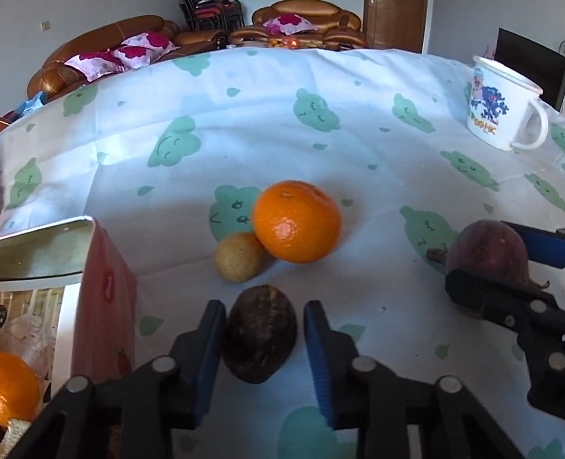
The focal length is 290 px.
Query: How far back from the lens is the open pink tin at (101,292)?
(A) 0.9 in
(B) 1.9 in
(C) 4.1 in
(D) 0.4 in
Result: (C)
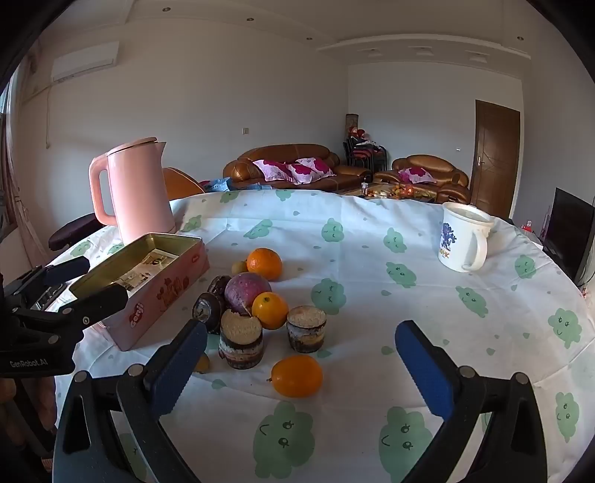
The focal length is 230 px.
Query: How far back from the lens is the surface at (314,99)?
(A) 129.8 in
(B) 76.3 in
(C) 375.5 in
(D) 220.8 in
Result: (A)
